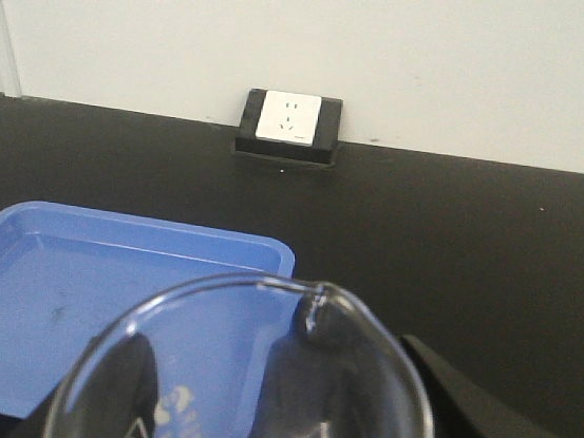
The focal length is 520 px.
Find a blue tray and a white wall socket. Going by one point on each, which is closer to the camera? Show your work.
Blue tray: pixel (10, 310), depth ≈ 49.4 cm
White wall socket: pixel (288, 116), depth ≈ 78.7 cm
Depths: 49.4 < 78.7
Answer: blue tray
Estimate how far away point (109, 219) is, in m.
0.572
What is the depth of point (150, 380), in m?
0.109
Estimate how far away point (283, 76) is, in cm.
80.9
